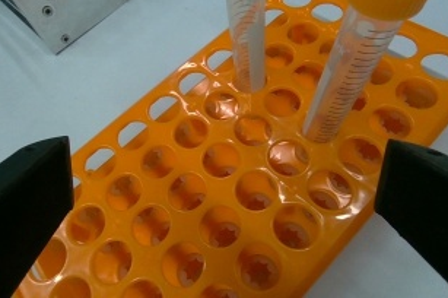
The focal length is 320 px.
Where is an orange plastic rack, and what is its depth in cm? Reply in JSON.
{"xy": [222, 208], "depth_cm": 14.3}
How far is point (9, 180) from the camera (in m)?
0.066
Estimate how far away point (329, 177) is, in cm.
14.3
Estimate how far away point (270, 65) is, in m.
0.183
